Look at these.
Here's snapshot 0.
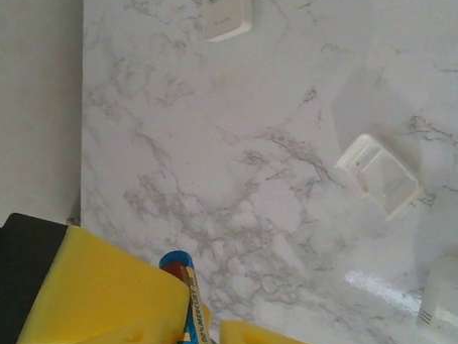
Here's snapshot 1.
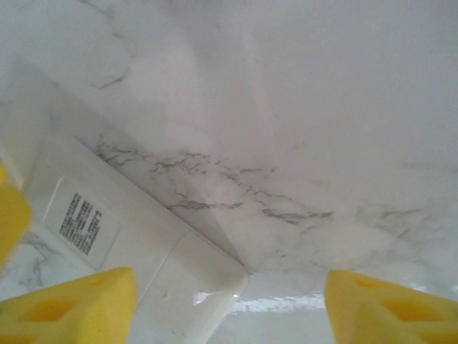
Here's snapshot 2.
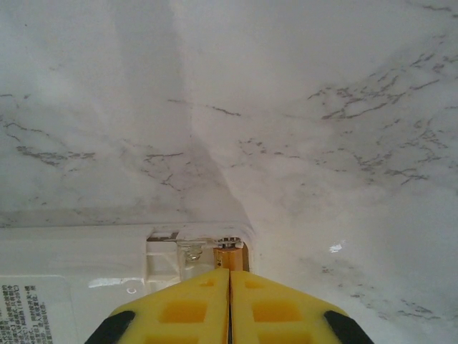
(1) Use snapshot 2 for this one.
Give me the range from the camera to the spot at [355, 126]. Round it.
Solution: 9cm.
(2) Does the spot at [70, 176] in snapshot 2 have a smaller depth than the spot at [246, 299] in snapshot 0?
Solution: Yes.
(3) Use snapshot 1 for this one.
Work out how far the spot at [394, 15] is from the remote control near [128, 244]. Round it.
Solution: 15cm.
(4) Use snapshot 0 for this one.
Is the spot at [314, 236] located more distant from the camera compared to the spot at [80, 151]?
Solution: No.
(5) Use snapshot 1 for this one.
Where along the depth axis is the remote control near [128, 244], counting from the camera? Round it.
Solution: 13cm.
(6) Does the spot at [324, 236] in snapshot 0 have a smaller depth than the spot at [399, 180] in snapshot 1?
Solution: No.
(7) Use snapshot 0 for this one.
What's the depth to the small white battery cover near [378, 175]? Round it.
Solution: 29cm.
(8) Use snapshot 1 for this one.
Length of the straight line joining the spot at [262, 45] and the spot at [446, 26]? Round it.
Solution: 7cm.
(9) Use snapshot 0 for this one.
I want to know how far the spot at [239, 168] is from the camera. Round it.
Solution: 39cm.
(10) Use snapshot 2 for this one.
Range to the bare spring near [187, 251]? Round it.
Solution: 9cm.
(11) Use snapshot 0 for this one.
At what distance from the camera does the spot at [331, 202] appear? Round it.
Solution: 32cm.
